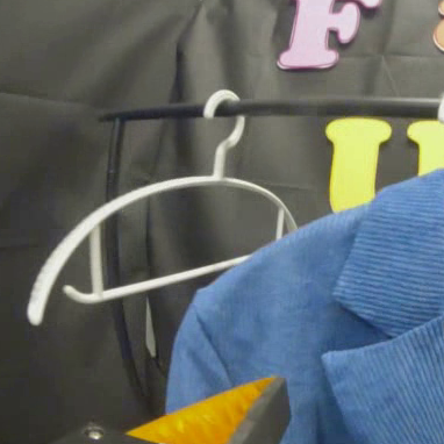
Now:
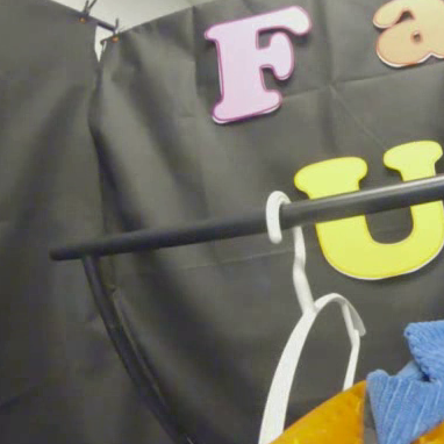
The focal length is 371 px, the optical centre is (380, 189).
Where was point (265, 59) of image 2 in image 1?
[334, 23]
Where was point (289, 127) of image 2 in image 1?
[337, 84]
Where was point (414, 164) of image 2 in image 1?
[433, 141]
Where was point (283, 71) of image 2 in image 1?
[345, 36]
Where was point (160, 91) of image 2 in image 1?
[242, 32]
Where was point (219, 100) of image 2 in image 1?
[286, 49]
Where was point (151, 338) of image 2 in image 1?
[159, 231]
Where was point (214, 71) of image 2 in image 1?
[289, 25]
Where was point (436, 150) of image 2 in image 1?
out of view
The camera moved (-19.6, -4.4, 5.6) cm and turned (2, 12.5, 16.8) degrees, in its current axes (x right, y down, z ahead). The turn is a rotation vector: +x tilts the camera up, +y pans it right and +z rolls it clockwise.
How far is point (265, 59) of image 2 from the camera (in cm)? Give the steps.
Match in image 1: (334, 23)
Lens distortion: too large to triangulate
Depth ≈ 91.0 cm
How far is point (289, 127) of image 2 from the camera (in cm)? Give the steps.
Match in image 1: (337, 84)
Lens distortion: too large to triangulate
Depth ≈ 90.1 cm
